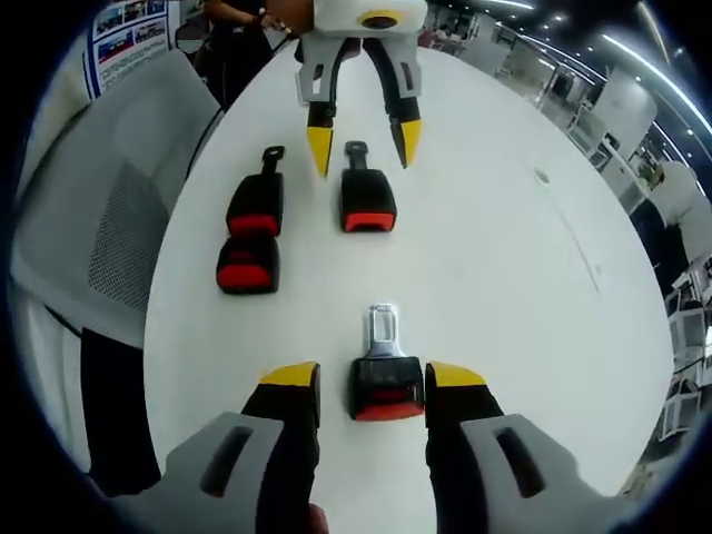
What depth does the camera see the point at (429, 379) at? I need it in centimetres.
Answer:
about 8.9 cm
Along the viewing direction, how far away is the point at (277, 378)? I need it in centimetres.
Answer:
about 8.7 cm
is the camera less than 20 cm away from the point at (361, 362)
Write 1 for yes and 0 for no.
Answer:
1
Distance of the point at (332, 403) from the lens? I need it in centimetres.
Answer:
about 15.1 cm
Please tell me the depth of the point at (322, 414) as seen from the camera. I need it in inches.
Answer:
about 5.7 in
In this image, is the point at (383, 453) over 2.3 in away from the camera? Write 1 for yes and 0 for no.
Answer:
1
